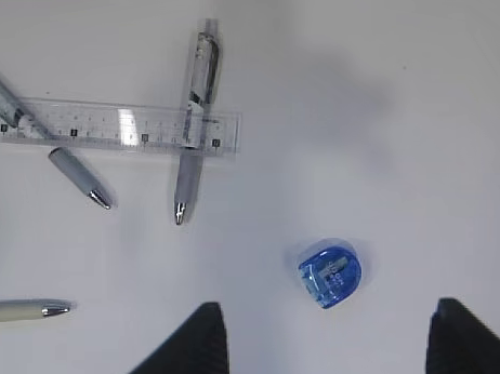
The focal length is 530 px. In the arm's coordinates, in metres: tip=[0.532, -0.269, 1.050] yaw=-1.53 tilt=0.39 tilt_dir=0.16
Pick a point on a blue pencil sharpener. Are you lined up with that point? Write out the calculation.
Blue pencil sharpener: pixel (330, 274)
Where the gripper would land: (334, 225)
Error right in the image ≈ -0.002 m
Error up in the image ≈ -0.032 m
Image right, in the arm's axes = (cos(yaw), sin(yaw)) = (cos(-1.53), sin(-1.53)) = (0.041, -0.999)
Image up, in the arm's axes = (-sin(yaw), cos(yaw)) = (0.999, 0.041)
Move = error right · image right + error up · image up = -0.002 · (0.041, -0.999) + (-0.032) · (0.999, 0.041) = (-0.032, 0.001) m
New position = tip + move = (0.532, -0.269) + (-0.032, 0.001) = (0.500, -0.268) m
Distance to move = √((-0.032)² + 0.001²) = 0.032 m
Lined up (within 0.02 m)? 0.032 ≥ 0.02, so no
